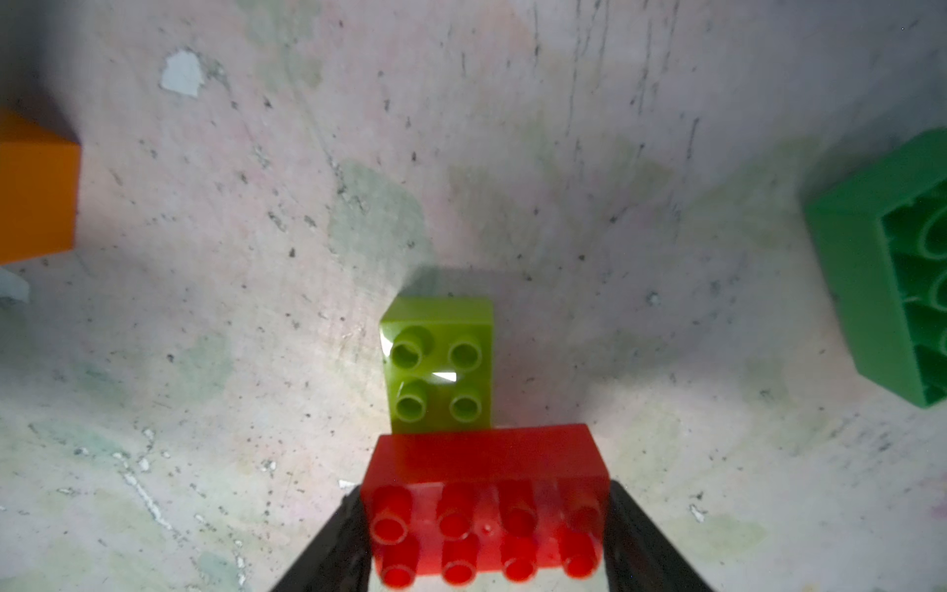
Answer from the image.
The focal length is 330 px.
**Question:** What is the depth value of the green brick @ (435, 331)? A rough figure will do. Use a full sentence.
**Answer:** Seen from the camera, the green brick @ (435, 331) lies at a depth of 8 centimeters.

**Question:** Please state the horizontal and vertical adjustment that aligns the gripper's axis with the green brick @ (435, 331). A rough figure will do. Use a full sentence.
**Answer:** It's 1 centimeter left and 4 centimeters up in the gripper's frame.

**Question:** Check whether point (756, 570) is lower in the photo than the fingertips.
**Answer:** Yes.

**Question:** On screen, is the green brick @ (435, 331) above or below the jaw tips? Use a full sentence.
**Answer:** The green brick @ (435, 331) appears above the jaw tips in the camera image.

